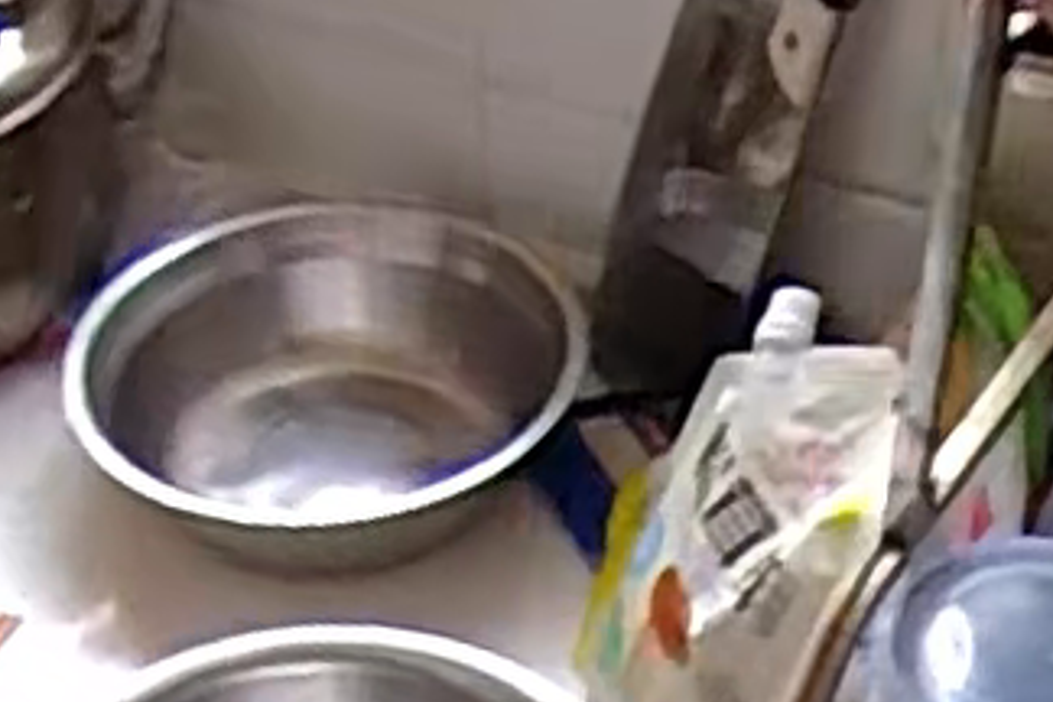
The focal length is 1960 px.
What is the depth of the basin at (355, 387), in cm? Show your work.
Opposite edges: (59, 374), (588, 374)
Actual size ≈ 24.0 cm
Size in the image = 588 - 59 = 529 px
Depth = focal length × actual size / size in the image = 1960 × 24.0 / 529 = 88.9 cm
